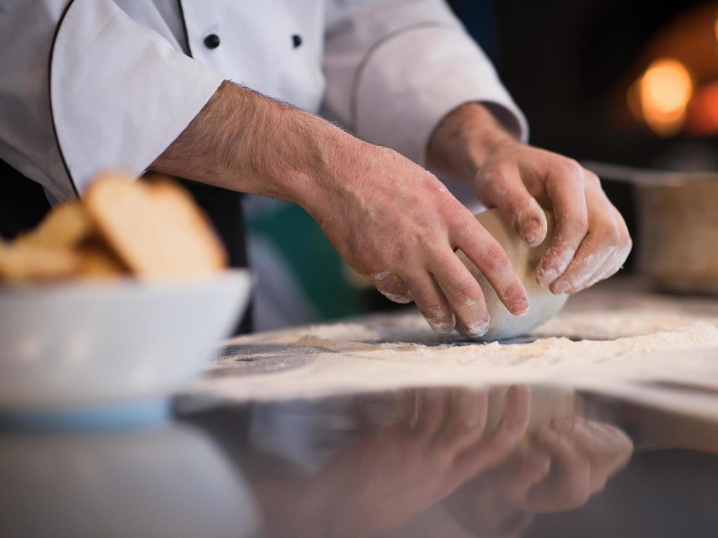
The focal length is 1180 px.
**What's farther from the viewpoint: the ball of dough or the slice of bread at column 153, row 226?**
ball of dough

